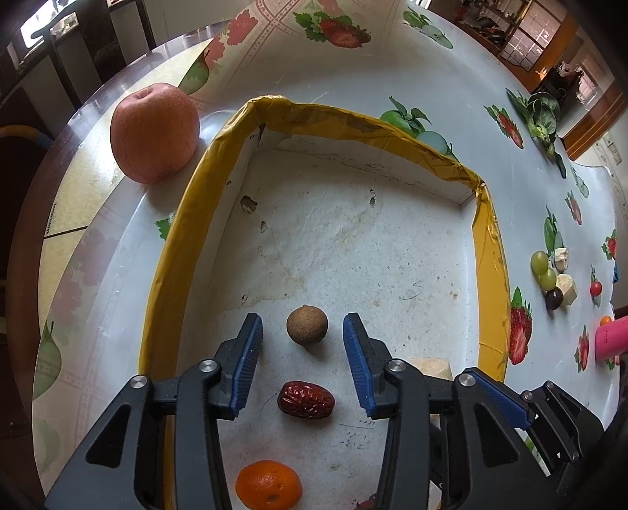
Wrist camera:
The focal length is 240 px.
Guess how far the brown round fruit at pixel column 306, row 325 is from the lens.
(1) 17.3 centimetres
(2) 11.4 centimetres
(2) 11.4 centimetres
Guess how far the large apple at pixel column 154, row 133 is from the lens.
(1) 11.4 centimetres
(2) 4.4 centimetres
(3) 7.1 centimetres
(1) 11.4 centimetres
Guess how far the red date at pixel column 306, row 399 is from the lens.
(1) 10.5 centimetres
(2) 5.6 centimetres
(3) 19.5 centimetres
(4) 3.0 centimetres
(1) 10.5 centimetres
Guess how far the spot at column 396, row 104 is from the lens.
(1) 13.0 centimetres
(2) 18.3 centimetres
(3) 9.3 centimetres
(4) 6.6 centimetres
(2) 18.3 centimetres
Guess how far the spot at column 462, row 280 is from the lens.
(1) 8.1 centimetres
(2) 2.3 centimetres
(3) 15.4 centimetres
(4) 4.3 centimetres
(3) 15.4 centimetres
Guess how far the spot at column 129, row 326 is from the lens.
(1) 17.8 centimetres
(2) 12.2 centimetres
(2) 12.2 centimetres
